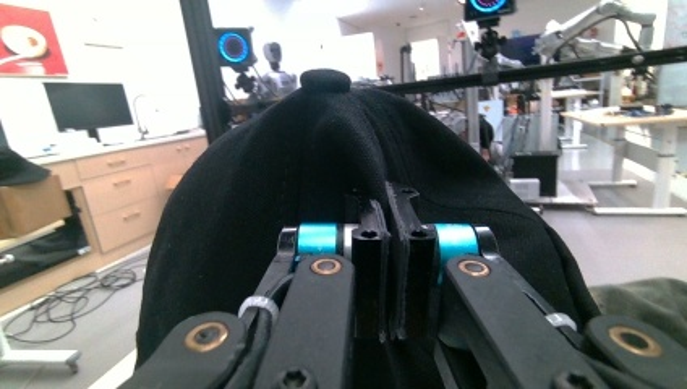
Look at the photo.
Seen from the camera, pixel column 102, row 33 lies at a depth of 3.07 m.
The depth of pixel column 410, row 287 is 0.08 m.
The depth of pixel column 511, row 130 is 3.34 m.
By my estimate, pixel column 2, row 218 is 1.24 m from the camera.
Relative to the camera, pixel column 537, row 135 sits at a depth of 3.35 m.
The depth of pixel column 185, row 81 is 3.75 m.
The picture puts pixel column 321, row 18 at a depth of 4.60 m.
